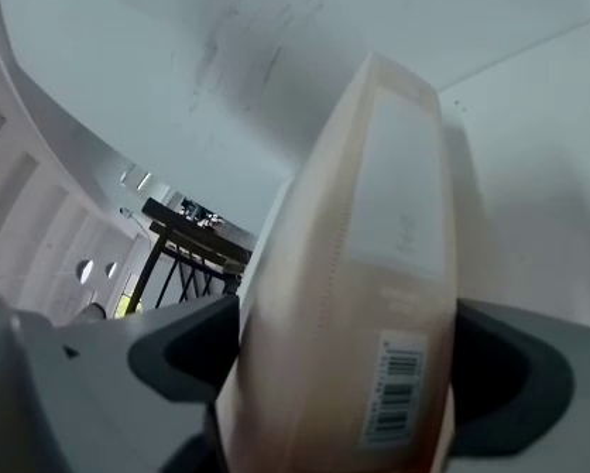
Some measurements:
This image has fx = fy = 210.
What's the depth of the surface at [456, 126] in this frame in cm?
18.2

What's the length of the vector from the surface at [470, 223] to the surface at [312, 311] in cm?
17.0

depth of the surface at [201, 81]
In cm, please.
34.3

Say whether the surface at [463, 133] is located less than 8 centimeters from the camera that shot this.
No

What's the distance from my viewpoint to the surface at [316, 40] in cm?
21.5

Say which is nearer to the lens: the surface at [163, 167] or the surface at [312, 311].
surface at [312, 311]

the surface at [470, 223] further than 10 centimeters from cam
Yes

